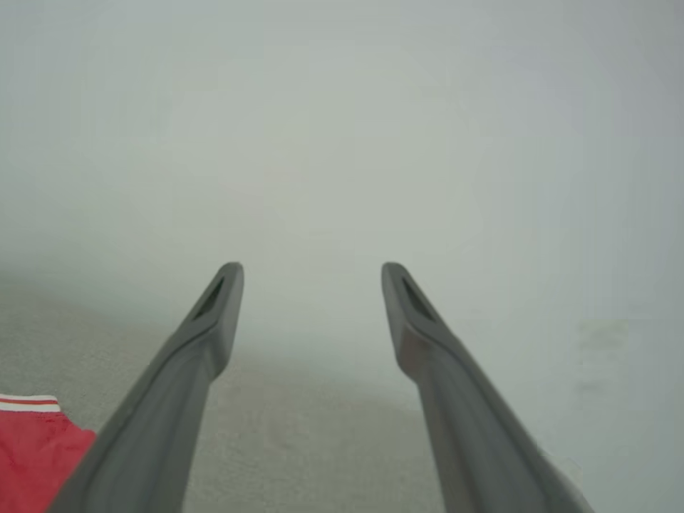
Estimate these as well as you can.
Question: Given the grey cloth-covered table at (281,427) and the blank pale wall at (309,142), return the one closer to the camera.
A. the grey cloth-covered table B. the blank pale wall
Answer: A

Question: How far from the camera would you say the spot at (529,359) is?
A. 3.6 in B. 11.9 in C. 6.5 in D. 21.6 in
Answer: D

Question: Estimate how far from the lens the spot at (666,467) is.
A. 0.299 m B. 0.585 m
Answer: B

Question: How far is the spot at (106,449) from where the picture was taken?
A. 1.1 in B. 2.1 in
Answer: B

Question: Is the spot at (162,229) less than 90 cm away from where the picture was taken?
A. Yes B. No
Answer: A

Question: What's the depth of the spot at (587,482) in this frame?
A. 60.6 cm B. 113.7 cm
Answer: A

